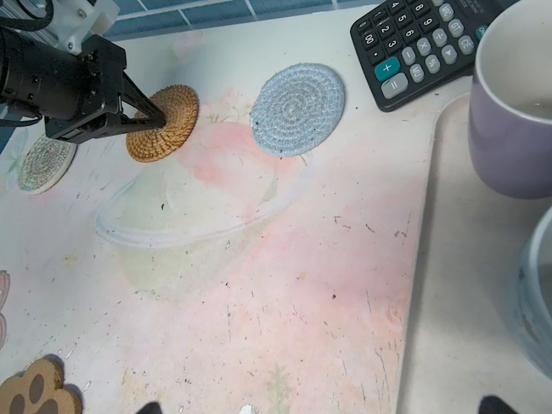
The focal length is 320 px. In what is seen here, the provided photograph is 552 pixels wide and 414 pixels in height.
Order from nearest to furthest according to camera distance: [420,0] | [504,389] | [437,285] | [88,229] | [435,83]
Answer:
[504,389] → [437,285] → [435,83] → [420,0] → [88,229]

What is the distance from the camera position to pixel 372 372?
0.211m

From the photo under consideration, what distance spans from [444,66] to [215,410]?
0.329 m

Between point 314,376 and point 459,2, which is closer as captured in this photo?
point 314,376

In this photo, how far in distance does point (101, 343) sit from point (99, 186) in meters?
0.195

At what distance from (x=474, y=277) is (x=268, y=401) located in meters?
0.174

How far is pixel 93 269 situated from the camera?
1.257 feet

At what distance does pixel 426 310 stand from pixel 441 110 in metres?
0.154

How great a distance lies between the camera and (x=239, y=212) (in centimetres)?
32.4

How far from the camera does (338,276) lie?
0.251 meters

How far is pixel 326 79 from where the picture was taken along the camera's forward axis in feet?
1.127

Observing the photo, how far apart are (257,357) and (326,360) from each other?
5.9cm

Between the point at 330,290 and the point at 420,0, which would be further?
the point at 420,0

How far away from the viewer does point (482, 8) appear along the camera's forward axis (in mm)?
264

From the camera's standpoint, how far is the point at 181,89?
44.5cm

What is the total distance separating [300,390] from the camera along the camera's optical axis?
0.748 ft

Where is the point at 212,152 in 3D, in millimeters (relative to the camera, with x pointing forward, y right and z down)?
(378, -69, -55)

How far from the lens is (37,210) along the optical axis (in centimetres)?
48.4

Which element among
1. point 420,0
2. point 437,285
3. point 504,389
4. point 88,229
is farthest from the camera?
point 88,229

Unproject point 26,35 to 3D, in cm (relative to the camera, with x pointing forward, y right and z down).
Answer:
(29.1, -19.3, -12.4)

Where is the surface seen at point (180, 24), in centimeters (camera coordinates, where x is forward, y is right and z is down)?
(56.0, -14.8, -27.2)

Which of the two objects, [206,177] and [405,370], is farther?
[206,177]

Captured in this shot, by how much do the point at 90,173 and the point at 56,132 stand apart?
0.127 metres
